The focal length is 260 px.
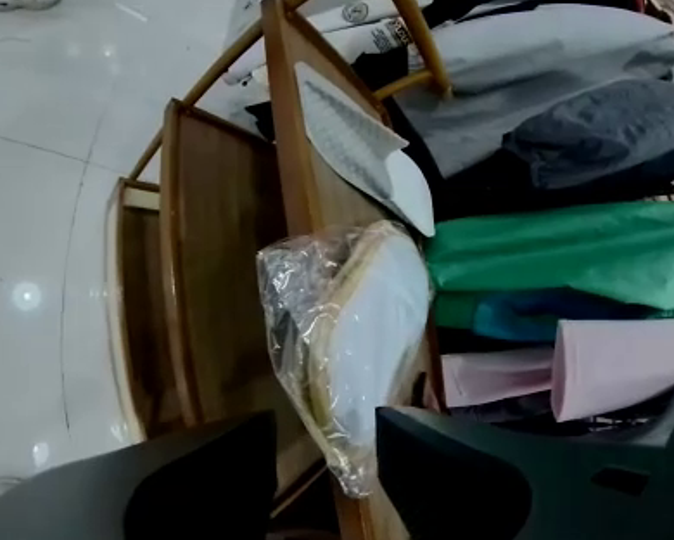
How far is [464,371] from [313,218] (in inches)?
15.73

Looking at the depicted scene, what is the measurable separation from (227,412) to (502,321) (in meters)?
0.413

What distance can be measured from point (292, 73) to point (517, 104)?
0.466 meters

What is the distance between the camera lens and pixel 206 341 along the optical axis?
0.291 m

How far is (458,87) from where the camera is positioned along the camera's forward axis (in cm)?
40.1

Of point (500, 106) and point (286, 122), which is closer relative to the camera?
point (286, 122)

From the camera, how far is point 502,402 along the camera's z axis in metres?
0.385

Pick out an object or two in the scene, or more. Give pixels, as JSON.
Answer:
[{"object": "bagged slipper", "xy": [367, 326]}]

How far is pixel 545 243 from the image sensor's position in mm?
310

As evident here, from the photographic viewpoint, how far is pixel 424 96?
17.85 inches

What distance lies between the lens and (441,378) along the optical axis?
37.5 cm

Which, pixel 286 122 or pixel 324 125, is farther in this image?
pixel 324 125

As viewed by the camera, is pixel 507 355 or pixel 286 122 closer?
pixel 286 122

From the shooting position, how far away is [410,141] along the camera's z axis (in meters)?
0.537

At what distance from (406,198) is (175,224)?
0.298 m

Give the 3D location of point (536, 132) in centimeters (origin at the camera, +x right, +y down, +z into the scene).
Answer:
(26.5, -18.4, 27.7)

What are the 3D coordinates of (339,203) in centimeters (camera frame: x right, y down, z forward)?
(0.2, -6.1, 23.5)

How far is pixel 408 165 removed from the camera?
353 mm
